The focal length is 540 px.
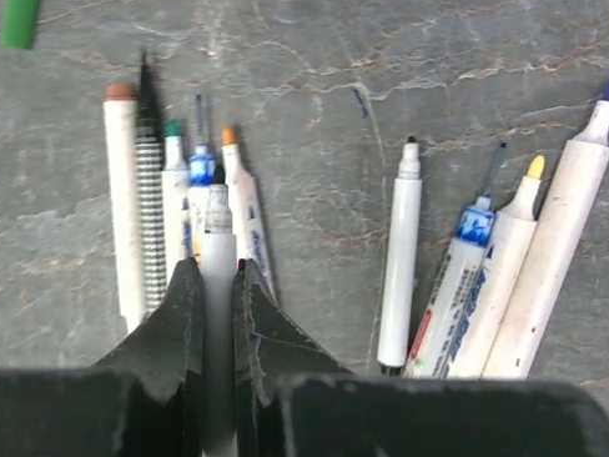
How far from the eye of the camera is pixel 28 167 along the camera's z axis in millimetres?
224

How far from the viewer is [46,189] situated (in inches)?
8.80

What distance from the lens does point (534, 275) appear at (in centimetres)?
18.9

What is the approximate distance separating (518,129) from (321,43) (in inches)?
2.87

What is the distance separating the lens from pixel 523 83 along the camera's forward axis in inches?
7.34

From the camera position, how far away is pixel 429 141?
194 millimetres

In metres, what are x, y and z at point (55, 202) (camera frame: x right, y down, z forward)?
(-0.109, -0.011, 0.224)

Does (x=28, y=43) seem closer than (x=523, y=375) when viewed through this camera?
No

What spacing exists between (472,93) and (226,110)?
87 mm

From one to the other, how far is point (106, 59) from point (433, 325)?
162mm

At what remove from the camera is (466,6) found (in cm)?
18.6

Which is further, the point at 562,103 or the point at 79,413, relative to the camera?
the point at 562,103

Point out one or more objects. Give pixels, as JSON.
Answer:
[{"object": "white pen", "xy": [219, 236]}]

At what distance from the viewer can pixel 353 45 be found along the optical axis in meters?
0.194

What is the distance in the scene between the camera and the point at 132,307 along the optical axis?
21.6cm

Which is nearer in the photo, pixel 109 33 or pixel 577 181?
pixel 577 181

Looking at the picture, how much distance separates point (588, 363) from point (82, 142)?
0.205 metres

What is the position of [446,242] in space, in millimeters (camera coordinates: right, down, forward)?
(49, 5, 198)
